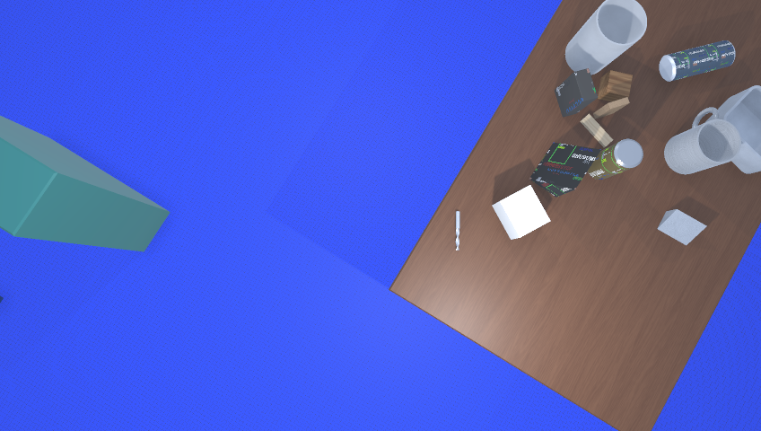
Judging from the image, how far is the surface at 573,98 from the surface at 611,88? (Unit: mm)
97 millimetres

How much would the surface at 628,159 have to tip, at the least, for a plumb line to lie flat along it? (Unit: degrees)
89 deg

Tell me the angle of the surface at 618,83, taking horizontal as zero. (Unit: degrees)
0 deg

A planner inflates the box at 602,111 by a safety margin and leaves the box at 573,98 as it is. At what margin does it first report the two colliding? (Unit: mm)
34 millimetres

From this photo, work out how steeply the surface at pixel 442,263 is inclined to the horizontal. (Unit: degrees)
0 deg

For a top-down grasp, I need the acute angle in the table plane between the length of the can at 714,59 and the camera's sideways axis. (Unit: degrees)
15 deg

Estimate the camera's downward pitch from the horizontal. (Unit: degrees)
84 deg

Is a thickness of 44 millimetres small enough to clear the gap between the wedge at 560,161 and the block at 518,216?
no

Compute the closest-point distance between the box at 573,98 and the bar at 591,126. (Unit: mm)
17 millimetres

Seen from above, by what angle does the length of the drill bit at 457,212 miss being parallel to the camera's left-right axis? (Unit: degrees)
89 deg

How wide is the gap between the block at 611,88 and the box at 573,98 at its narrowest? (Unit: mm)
52 millimetres

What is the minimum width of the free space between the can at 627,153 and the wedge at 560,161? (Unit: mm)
13 millimetres

